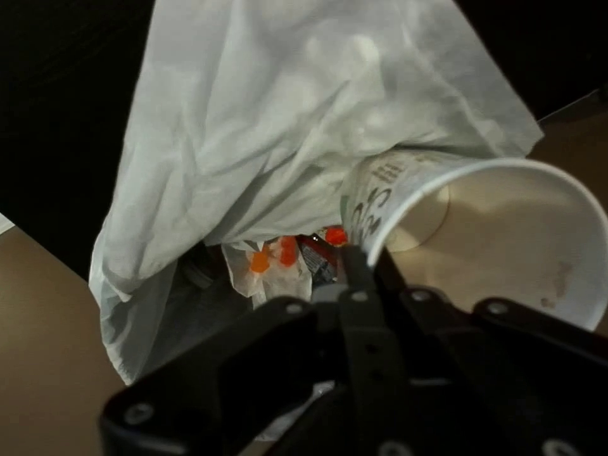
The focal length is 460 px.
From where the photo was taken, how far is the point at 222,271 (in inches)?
14.97

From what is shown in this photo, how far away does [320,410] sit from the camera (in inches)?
3.50

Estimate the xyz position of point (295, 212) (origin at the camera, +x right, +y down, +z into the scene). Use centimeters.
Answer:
(-0.4, -0.8, 23.1)

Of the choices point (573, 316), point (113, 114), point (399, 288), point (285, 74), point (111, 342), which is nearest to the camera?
point (399, 288)

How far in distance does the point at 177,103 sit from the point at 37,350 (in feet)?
2.361

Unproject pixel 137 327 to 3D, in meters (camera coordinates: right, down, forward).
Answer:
(-0.100, 0.060, 0.274)

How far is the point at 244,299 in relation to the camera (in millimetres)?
396

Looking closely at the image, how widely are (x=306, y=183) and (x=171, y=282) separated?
15.5 cm

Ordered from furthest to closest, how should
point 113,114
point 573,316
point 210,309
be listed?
1. point 113,114
2. point 210,309
3. point 573,316

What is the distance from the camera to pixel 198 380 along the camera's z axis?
0.302 ft

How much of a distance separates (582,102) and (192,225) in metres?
0.536

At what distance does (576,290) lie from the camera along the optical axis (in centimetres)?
18.0

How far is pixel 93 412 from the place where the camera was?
0.600m

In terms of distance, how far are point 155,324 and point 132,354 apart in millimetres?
29

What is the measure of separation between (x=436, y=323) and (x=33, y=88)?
449 millimetres

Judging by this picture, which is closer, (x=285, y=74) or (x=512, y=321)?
(x=512, y=321)

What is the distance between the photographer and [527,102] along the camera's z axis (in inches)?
21.97

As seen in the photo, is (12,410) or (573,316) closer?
(573,316)

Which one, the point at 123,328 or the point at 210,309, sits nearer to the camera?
the point at 123,328

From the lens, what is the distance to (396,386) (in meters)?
0.087

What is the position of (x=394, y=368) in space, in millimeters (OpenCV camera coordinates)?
(18, 28, 92)

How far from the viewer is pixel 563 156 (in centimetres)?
52.8

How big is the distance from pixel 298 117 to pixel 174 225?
7.7 centimetres
